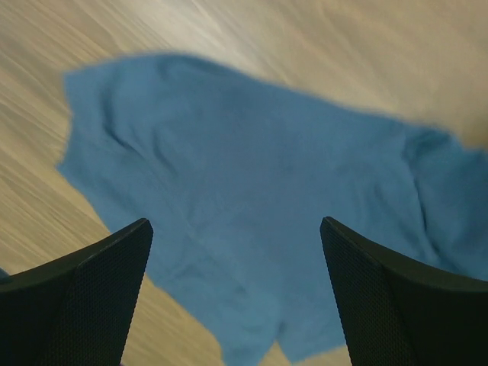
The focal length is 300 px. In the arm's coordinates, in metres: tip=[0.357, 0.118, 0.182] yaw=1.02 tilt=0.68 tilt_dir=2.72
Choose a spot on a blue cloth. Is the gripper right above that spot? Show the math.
Blue cloth: pixel (234, 162)
Where the gripper would land: (257, 172)
Gap right in the picture ~ -0.023 m
Gap up in the picture ~ 0.011 m
Picture right, in the arm's axes = (cos(yaw), sin(yaw)) = (cos(1.02), sin(1.02)) = (0.523, 0.852)
Picture up, in the arm's axes = (-sin(yaw), cos(yaw)) = (-0.852, 0.523)
Move = gap right * picture right + gap up * picture up = -0.023 * (0.523, 0.852) + 0.011 * (-0.852, 0.523) = (-0.021, -0.014) m
New position = tip + move = (0.357, 0.118) + (-0.021, -0.014) = (0.336, 0.104) m
Length of the move = sqrt((-0.021)**2 + (-0.014)**2) = 0.025 m
Lined up (within 0.02 m)? 0.025 >= 0.02, so no
